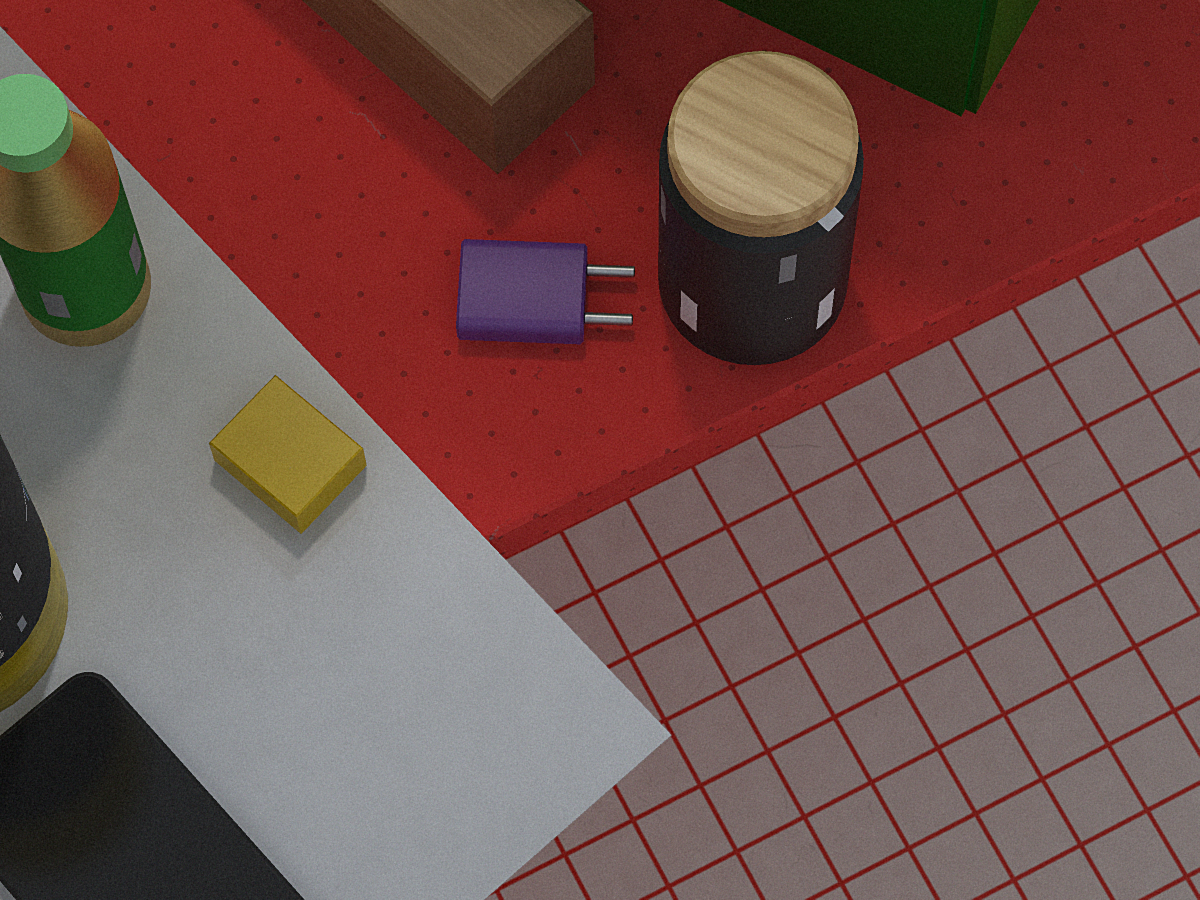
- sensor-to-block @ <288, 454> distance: 1.27 m
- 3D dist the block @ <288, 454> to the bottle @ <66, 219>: 0.12 m
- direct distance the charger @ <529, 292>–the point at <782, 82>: 0.15 m
